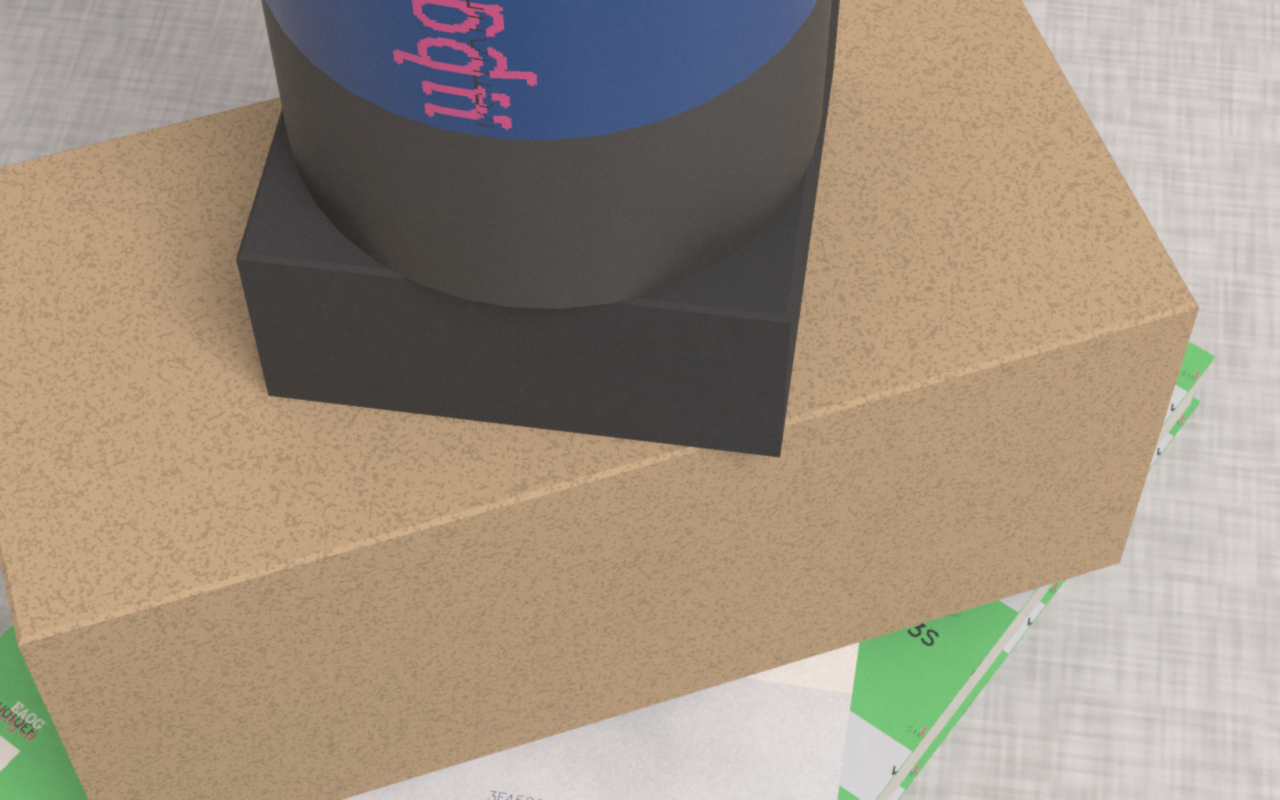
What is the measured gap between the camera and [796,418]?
1.342 feet

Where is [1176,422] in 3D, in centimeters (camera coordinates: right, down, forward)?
(12.2, 0.5, 55.3)

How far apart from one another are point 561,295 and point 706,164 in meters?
0.032

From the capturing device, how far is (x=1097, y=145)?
0.442m

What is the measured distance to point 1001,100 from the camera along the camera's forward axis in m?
0.448

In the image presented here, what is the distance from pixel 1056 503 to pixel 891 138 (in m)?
0.079

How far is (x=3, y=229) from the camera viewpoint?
43.3 centimetres

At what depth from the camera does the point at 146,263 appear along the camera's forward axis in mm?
428

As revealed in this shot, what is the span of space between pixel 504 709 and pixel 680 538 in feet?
0.185

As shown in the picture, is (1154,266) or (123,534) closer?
(123,534)

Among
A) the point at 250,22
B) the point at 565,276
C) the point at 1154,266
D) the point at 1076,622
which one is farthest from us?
the point at 250,22

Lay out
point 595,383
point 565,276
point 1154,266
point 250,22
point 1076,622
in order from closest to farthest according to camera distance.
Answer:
point 565,276 → point 595,383 → point 1154,266 → point 1076,622 → point 250,22

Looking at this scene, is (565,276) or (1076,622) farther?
(1076,622)

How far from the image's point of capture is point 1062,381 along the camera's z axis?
427 millimetres

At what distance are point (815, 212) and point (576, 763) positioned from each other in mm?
119

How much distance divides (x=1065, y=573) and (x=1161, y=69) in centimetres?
17.8

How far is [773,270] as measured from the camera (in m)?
0.377

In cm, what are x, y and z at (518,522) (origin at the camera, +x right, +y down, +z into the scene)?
(-2.0, 2.1, 40.6)

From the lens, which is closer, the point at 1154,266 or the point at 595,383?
the point at 595,383

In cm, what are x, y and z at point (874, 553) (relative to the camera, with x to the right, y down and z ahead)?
(4.4, 2.9, 45.6)

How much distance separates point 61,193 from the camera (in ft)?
1.435

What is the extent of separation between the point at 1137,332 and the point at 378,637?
0.468 feet

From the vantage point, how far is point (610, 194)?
351mm
